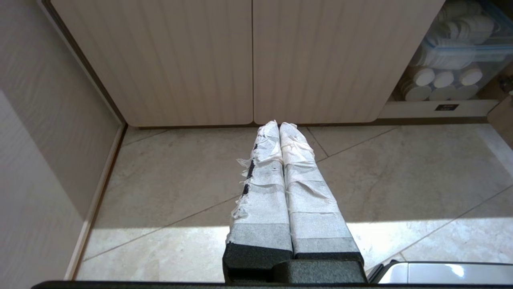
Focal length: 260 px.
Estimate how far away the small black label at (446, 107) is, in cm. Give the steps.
Real size ≈ 7.1 cm
Endpoints: (436, 107), (456, 107)
Size in pixels = 456 - 436 = 20 px
Depth = focal length * real size / size in pixels = 260 * 7.1 / 20 = 92.3 cm
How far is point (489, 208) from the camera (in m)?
0.790
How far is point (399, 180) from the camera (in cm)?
84.7
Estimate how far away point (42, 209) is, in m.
0.597
